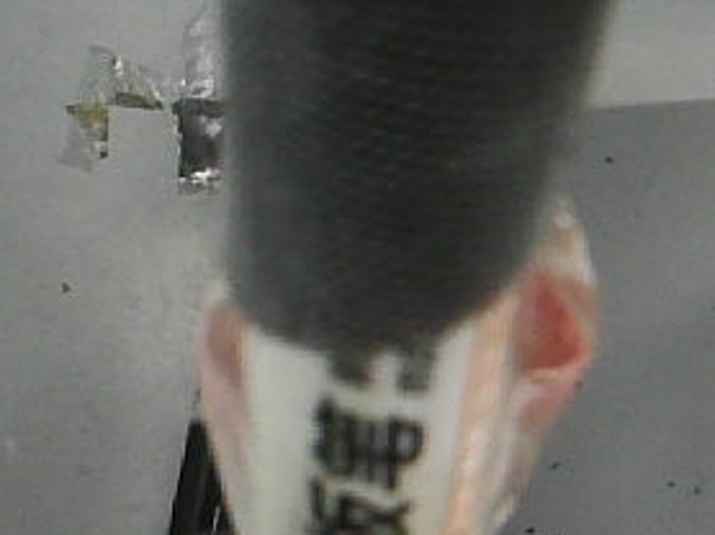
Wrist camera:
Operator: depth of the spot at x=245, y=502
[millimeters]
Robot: 90 millimeters
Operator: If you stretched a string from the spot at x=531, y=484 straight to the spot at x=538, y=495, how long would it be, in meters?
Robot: 0.008 meters
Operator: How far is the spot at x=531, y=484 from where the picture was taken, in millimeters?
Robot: 682 millimeters
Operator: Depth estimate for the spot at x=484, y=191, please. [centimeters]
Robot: 6.8 centimeters
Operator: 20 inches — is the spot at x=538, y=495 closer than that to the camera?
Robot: no
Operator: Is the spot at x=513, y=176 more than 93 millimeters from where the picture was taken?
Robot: no
